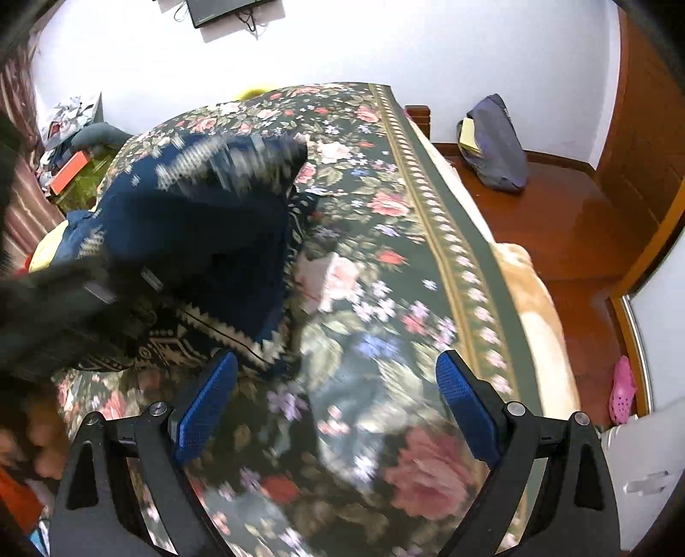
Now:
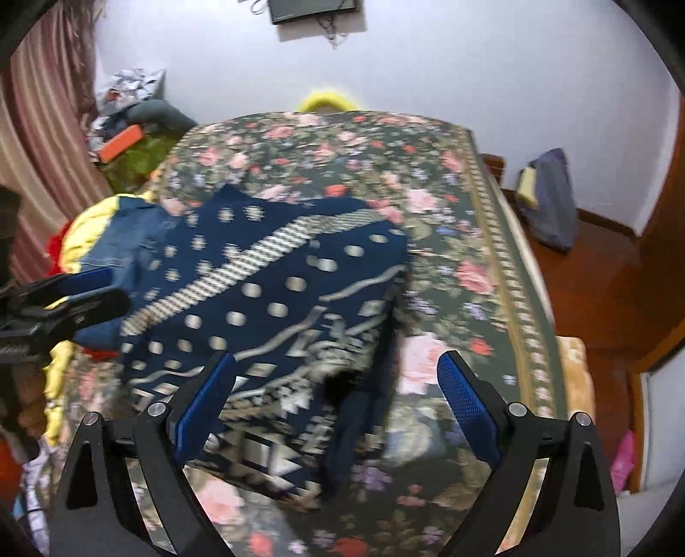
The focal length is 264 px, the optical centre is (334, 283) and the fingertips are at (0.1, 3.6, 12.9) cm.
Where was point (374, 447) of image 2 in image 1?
[283, 364]
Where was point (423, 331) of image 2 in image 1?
[327, 252]
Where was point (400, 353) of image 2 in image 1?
[305, 276]
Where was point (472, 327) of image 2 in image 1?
[381, 242]
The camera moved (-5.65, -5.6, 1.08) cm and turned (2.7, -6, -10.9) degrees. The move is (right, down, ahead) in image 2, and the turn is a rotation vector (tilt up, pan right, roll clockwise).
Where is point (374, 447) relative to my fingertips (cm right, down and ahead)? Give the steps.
In image 1: (283, 364)
Lens distortion: too large to triangulate
Depth by eye ~ 16.4 cm
Right of the camera ~ 2.9 cm
Down from the camera ~ 11.9 cm
From the fingertips = (right, down, depth) - fingertips = (2.9, 11.9, 16.4) - (0.1, 3.6, 12.9) = (2.8, 8.3, 3.5) cm
Between the fingers? no
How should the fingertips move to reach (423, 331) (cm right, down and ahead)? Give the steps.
In image 1: (327, 252)
Lens distortion: small
With the camera's turn undone = (327, 252) rotated by (-2.7, 6, 10.9) degrees = (359, 266)
Shift in y = 266 - 331 = -65 px
Pixels from centre = 266 - 283 = -17 px
Depth = (focal length * move down - pixels from centre * move ahead) / shift = (264 * (-5.6) - (-17) * 1.08) / (-65) = (-1478.4 - (-18.36)) / (-65) = -1460.04 / (-65) = 22.5 cm
Right of the camera ~ 8.0 cm
Down from the camera ~ 4.3 cm
From the fingertips = (right, down, depth) - fingertips = (8.0, 4.3, 22.5) - (0.1, 3.6, 12.9) = (7.9, 0.7, 9.6) cm
Between the fingers? no
